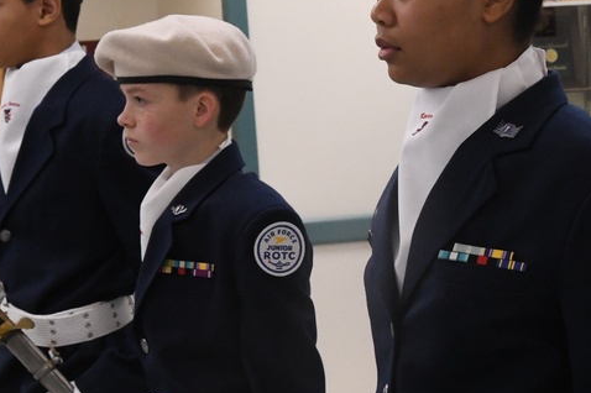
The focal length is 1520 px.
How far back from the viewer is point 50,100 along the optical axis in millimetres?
3258

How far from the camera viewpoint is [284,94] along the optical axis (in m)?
6.27

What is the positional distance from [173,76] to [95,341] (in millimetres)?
688

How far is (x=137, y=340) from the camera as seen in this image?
2674 mm

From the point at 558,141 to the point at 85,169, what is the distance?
1.72m

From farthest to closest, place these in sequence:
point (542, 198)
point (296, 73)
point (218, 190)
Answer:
point (296, 73)
point (218, 190)
point (542, 198)

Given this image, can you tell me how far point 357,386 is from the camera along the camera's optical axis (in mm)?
6348

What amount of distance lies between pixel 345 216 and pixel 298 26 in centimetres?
81

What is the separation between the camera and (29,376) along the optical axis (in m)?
3.14

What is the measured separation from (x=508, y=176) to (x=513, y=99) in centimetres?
10

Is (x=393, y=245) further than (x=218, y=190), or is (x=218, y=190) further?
(x=218, y=190)

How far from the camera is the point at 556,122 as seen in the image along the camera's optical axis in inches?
64.1

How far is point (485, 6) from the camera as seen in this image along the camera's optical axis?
5.46 feet

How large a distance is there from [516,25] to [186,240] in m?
1.00

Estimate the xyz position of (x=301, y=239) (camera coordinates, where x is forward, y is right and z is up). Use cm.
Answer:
(250, 1, -7)

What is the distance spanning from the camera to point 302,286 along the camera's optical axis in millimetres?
2468

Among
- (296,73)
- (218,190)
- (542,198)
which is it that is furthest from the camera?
(296,73)

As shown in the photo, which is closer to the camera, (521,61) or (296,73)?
(521,61)

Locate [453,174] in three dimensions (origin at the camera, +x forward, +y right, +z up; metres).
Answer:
(1.66, 0.17, 0.02)

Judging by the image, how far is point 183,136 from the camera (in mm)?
2660

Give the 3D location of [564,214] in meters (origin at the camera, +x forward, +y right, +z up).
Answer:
(1.54, 0.27, -0.02)

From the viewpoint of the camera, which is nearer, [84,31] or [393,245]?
[393,245]

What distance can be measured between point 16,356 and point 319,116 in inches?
133
